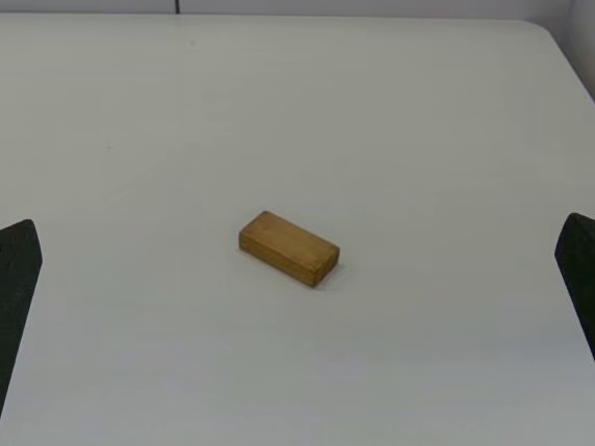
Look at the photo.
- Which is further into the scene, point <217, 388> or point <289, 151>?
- Point <289, 151>.
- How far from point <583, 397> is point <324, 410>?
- 142 mm.
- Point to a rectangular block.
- <288, 248>
